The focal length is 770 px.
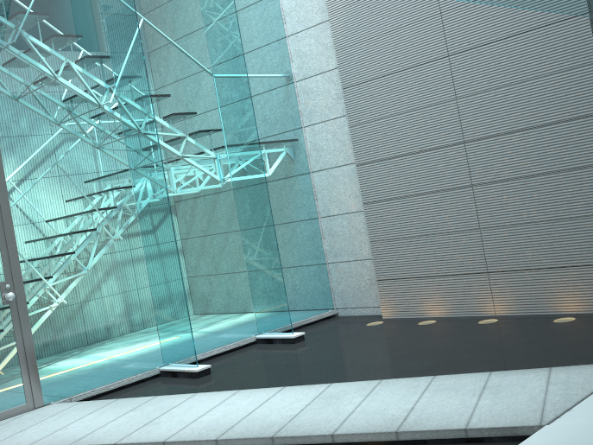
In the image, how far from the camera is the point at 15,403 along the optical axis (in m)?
4.56

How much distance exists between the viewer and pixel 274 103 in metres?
6.49

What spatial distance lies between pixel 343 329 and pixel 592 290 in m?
1.84

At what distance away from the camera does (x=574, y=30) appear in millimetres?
4850

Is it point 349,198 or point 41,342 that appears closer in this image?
point 41,342

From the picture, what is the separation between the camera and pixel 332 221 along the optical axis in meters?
6.63

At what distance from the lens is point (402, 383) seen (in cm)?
381

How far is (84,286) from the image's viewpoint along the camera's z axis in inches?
196

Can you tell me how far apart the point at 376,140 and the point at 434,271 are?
1.10 meters

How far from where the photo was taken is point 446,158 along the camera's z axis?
5581mm

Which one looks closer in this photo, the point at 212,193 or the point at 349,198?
the point at 212,193

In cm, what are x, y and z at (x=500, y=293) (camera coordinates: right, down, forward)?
(141, 49, 545)

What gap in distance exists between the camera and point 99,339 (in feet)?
16.5

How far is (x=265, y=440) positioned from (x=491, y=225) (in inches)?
109

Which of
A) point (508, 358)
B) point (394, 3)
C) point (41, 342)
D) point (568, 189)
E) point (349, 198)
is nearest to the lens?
point (508, 358)

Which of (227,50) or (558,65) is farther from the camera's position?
(227,50)

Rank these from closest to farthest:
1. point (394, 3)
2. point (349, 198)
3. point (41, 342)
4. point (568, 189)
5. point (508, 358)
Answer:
1. point (508, 358)
2. point (41, 342)
3. point (568, 189)
4. point (394, 3)
5. point (349, 198)

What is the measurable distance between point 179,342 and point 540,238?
2513mm

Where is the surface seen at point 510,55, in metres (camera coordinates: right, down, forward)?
(1.42, -1.11, 5.15)

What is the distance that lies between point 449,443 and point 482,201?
2.72 meters

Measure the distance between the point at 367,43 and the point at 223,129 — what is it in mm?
1298

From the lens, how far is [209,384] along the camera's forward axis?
189 inches

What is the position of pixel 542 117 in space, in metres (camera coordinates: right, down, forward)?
(1.59, -0.69, 5.07)
